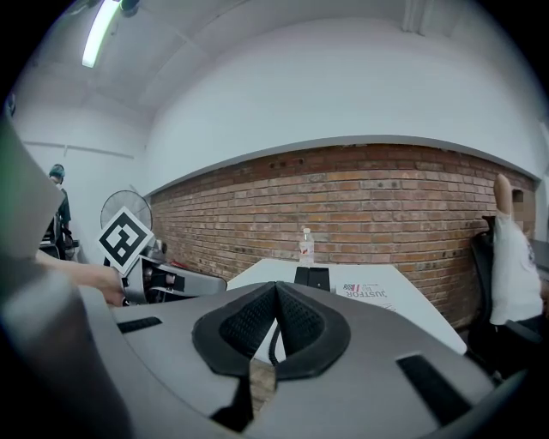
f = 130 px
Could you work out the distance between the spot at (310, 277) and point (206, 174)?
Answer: 121.3 cm
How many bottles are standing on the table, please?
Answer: There is one bottle on the table.
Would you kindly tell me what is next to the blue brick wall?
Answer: The brick wall is reddish-brown, not blue; a white table is beside it.
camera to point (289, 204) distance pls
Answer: 80.8 cm
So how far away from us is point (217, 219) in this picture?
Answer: 106.4 cm
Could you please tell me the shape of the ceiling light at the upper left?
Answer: The ceiling light is a long, narrow strip.
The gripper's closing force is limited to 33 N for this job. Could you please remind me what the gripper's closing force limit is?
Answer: 33 N
